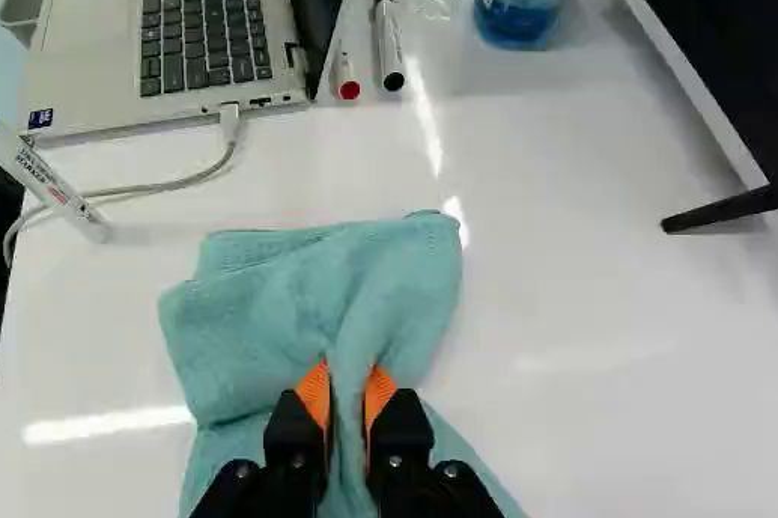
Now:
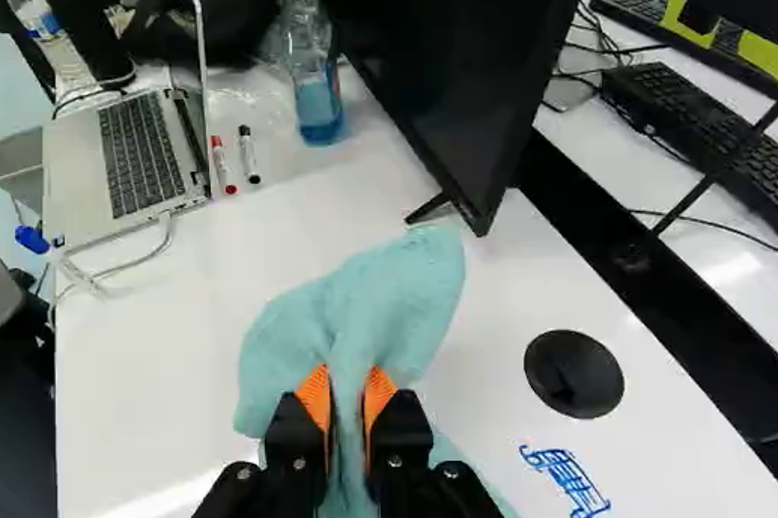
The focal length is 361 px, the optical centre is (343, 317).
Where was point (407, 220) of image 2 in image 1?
[663, 226]
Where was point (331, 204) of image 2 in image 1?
[526, 158]
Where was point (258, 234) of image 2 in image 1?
[390, 184]
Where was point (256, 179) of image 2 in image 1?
[396, 82]
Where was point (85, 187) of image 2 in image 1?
[102, 31]
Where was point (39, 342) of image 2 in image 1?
hidden
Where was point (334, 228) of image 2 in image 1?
[530, 206]
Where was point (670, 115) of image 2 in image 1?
out of view
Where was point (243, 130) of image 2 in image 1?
out of view
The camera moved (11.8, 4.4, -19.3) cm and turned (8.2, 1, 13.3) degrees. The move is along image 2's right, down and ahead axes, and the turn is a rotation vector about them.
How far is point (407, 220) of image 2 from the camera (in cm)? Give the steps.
Same point in image 1: (663, 226)
Lens distortion: small
Without the rotation = (663, 226) rotated by (-8.2, -1, -13.3) degrees = (618, 214)
Disparity in x = 618 - 407 = 211 px
Pixels from centre = 618 - 343 = 275 px
Depth = (focal length * move right - pixels from centre * move ahead) / disparity = (361 * 11.8 - 275 * (-19.3)) / 211 = (4259.8 - (-5307.5)) / 211 = 9567.3 / 211 = 45.3 cm
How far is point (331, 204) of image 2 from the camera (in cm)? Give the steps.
Same point in image 1: (526, 158)
Lens distortion: small
Without the rotation = (526, 158) rotated by (-8.2, -1, -13.3) degrees = (475, 183)
Disparity in x = 475 - 331 = 144 px
Pixels from centre = 475 - 343 = 132 px
Depth = (focal length * move right - pixels from centre * move ahead) / disparity = (361 * 11.8 - 132 * (-19.3)) / 144 = (4259.8 - (-2547.6)) / 144 = 6807.4 / 144 = 47.3 cm
